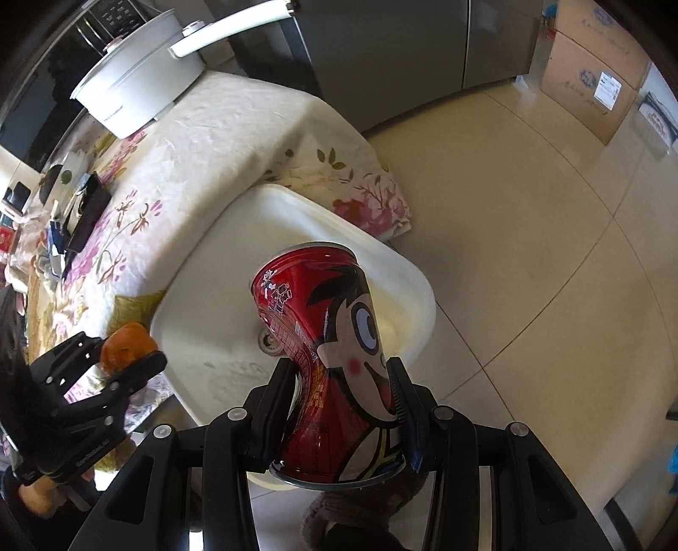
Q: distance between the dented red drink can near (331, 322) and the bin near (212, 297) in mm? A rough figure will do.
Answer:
246 millimetres.
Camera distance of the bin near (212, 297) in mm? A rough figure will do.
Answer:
279 millimetres.
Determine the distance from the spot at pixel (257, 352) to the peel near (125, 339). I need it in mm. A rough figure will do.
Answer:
260 millimetres.
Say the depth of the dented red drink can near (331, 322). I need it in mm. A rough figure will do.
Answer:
82 millimetres.
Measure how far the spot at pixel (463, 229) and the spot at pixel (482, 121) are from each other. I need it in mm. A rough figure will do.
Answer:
364 millimetres.
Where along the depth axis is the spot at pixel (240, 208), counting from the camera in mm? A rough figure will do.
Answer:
228 millimetres.
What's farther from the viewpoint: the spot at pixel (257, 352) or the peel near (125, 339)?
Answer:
The spot at pixel (257, 352).
